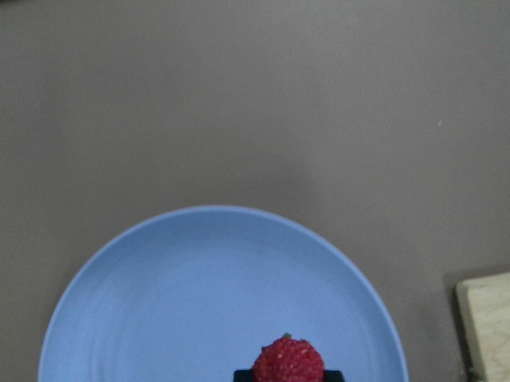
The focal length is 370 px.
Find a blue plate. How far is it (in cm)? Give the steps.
Pixel: (181, 298)
Edges: (64, 294), (376, 294)
Size in the image = 376 - 64 = 312 px
True size ≈ 21.0 cm
Depth = focal length × true size / size in the image = 370 × 21.0 / 312 = 24.9 cm
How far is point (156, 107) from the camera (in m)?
0.27
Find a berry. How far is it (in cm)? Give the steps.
Pixel: (289, 360)
Edges: (257, 358), (321, 358)
Size in the image = 321 - 257 = 64 px
True size ≈ 2.2 cm
Depth = focal length × true size / size in the image = 370 × 2.2 / 64 = 12.7 cm
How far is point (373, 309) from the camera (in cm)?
24.3
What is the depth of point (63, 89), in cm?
27.8
